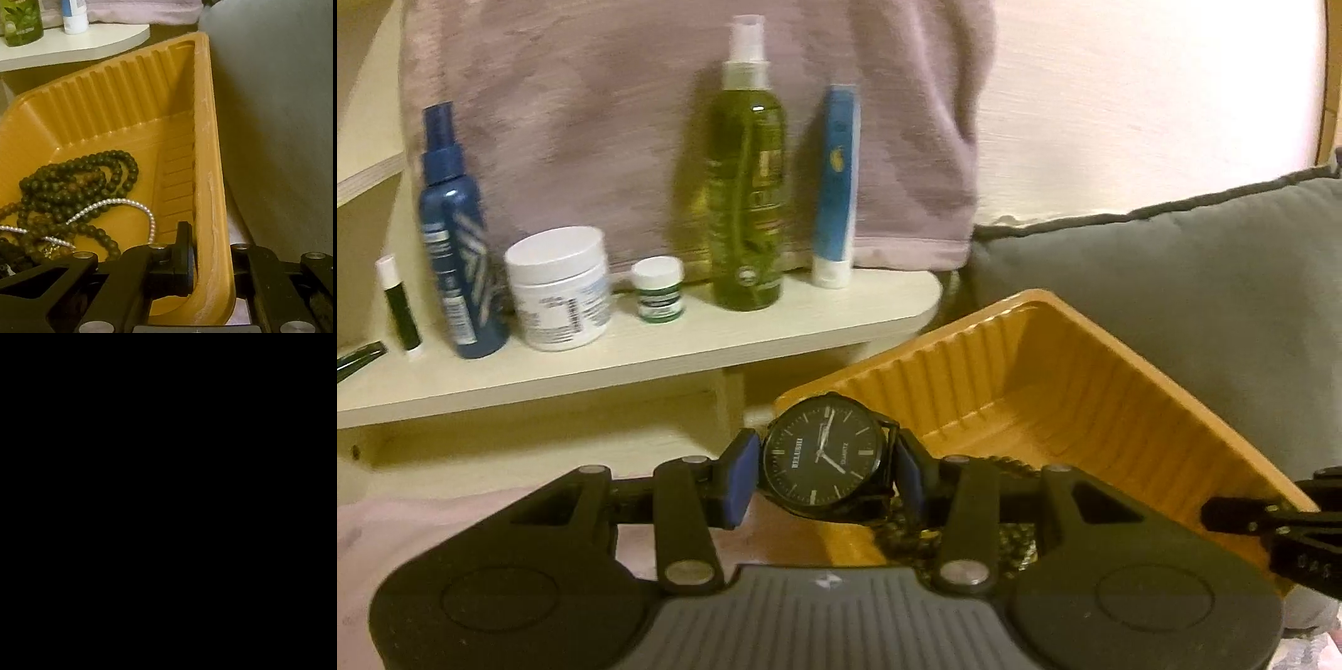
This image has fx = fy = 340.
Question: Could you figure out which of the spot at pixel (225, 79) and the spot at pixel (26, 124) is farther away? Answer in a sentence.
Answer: The spot at pixel (26, 124), it's more distant.

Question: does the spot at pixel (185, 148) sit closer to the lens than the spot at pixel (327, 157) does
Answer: no

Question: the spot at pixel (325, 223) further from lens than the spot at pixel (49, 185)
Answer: no

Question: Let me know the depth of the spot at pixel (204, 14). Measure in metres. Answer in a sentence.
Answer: It's 0.346 metres away.

